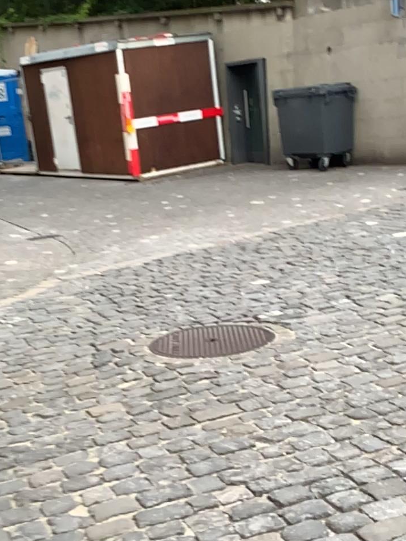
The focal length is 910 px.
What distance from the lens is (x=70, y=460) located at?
3.60m

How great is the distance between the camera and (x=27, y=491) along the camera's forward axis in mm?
3356

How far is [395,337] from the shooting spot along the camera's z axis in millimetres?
4802

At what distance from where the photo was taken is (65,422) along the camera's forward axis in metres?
4.05

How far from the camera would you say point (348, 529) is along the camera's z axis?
2.84 metres

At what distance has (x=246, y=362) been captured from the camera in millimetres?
4672
